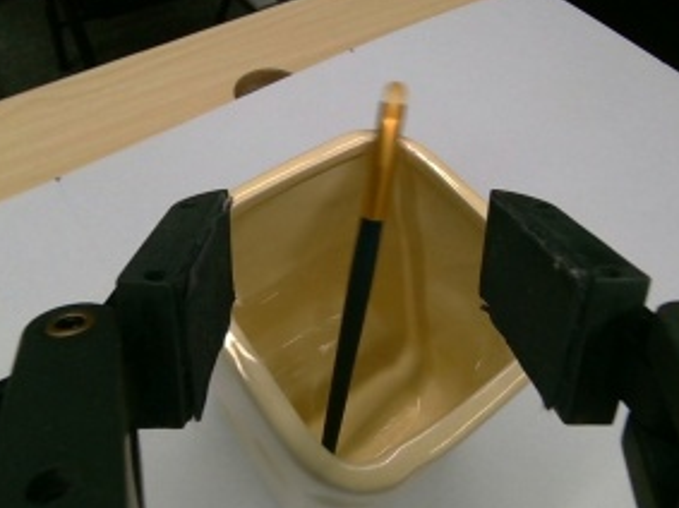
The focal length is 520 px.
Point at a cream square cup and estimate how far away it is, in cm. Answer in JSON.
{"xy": [437, 370], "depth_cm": 20.9}
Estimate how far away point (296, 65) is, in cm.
37.9
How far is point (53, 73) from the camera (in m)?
1.25
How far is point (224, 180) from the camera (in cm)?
28.4
